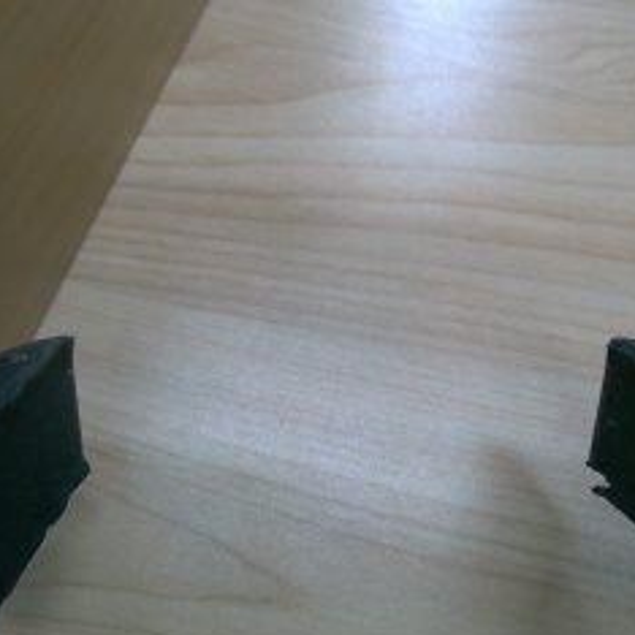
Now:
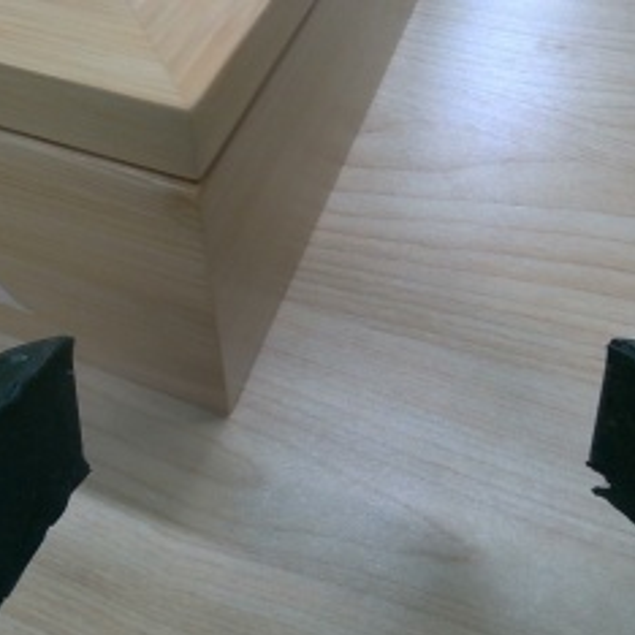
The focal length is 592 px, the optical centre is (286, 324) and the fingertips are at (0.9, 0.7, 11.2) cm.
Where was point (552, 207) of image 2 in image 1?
[412, 136]
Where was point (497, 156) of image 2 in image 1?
[347, 79]
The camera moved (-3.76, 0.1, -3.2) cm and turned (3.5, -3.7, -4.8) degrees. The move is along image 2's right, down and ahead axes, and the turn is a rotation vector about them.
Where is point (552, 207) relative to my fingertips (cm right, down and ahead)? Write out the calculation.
Same point in image 1: (412, 136)
Lens distortion: small
Corrected for the turn = (412, 136) rotated by (-3.5, 3.7, 4.8) degrees = (464, 185)
Shift in x = 464 − 552 = -88 px
Pixels from centre = 464 − 286 = 178 px
Depth = (focal length × move right − pixels from centre × move ahead) / shift = (592 × (-3.76) − 178 × (-3.2)) / (-88) = (-2225.92 − (-569.6)) / (-88) = -1656.32 / (-88) = 18.8 cm
Right of the camera = (x − centre x) × depth / focal length = (552 − 286) × 18.8 / 592 = 8.4 cm
Down from the camera = (y − centre y) × depth / focal length = (207 − 324) × 18.8 / 592 = -3.7 cm
From the fingertips = (right, down, depth) − fingertips = (8.4, -3.7, 18.8) − (0.9, 0.7, 11.2) = (7.5, -4.4, 7.6) cm
Between the fingers? no
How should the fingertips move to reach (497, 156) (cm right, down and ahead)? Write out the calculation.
Same point in image 1: (347, 79)
Lens distortion: small
Corrected for the turn = (347, 79) rotated by (-3.5, 3.7, 4.8) degrees = (403, 126)
Shift in x = 403 − 497 = -94 px
Pixels from centre = 403 − 286 = 117 px
Depth = (focal length × move right − pixels from centre × move ahead) / shift = (592 × (-3.76) − 117 × (-3.2)) / (-94) = (-2225.92 − (-374.4)) / (-94) = -1851.52 / (-94) = 19.7 cm
Right of the camera = (x − centre x) × depth / focal length = (497 − 286) × 19.7 / 592 = 7.0 cm
Down from the camera = (y − centre y) × depth / focal length = (156 − 324) × 19.7 / 592 = -5.6 cm
From the fingertips = (right, down, depth) − fingertips = (7.0, -5.6, 19.7) − (0.9, 0.7, 11.2) = (6.1, -6.3, 8.5) cm
Between the fingers? no
